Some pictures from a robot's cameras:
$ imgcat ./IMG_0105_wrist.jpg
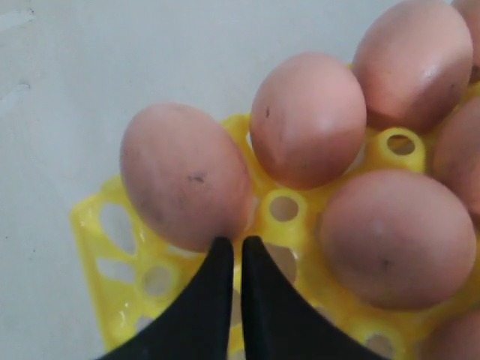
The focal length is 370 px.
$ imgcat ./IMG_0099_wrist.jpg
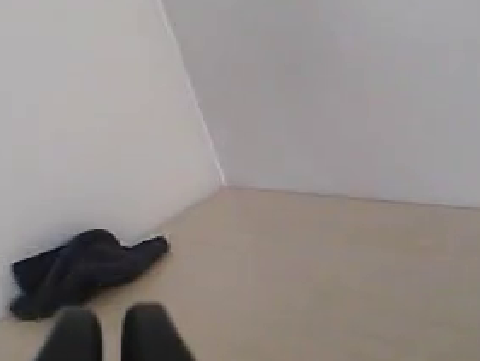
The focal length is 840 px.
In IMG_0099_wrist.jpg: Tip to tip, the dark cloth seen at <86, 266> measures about 19.3 cm.
